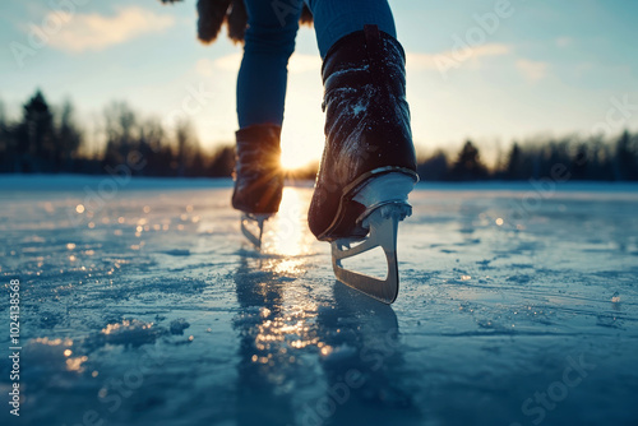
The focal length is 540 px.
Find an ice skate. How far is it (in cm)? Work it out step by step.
Location: (364, 156)
Edges: (361, 291), (366, 26)
Apparent span = sqrt((366 - 361)**2 + (291 - 26)**2) = 265 px
Physical span ~ 28.0 cm
Depth = focal length * physical span / apparent span = 540 * 28.0 / 265 = 57.1 cm
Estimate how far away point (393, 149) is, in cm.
55.0
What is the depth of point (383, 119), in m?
0.560
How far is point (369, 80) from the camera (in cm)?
57.1
